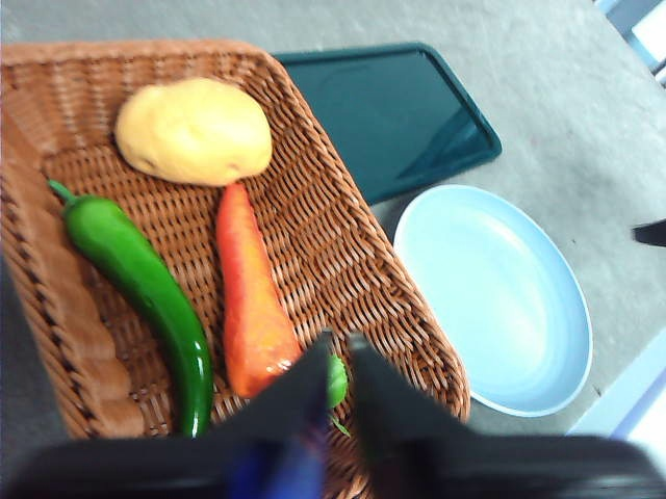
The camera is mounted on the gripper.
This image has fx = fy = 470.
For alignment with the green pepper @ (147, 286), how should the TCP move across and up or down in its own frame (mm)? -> The alignment correction needed for the green pepper @ (147, 286) in the gripper's frame is 102 millimetres to the left and 34 millimetres down.
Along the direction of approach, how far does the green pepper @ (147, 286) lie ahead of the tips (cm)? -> Approximately 11.3 centimetres.
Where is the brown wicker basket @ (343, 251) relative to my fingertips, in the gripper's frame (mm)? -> You'd move 2 millimetres to the right, 39 millimetres down and 179 millimetres forward.
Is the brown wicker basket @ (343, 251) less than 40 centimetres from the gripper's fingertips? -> yep
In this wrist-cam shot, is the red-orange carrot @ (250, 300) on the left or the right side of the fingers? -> Easy: left.
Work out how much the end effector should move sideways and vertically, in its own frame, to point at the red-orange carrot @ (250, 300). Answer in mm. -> Aligning the claw with the red-orange carrot @ (250, 300) in the gripper's frame takes 51 millimetres to the left and 49 millimetres down.
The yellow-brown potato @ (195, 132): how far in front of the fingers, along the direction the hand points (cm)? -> Looks like 16.9 centimetres.
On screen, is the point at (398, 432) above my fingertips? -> Nope.
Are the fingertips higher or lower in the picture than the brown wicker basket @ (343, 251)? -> In the picture, the fingertips appear lower than the brown wicker basket @ (343, 251).
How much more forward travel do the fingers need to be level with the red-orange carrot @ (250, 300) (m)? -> 0.126 metres more.
